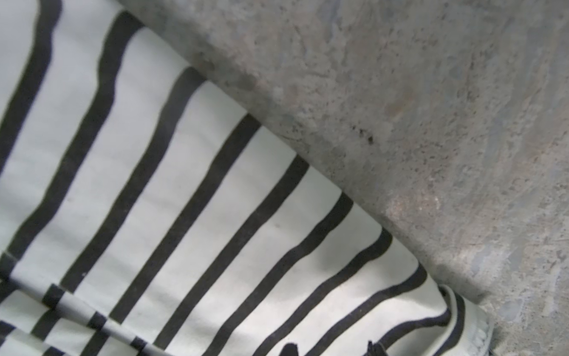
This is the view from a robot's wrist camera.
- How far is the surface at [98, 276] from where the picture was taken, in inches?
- Approximately 4.5 inches.
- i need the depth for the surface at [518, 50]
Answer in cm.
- Approximately 7.7 centimeters.
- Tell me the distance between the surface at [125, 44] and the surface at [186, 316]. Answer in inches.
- Approximately 3.5 inches.
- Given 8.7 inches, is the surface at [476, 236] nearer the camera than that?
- Yes.
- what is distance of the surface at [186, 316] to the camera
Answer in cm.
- Approximately 11.6 centimeters.
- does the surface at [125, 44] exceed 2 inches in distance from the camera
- Yes.
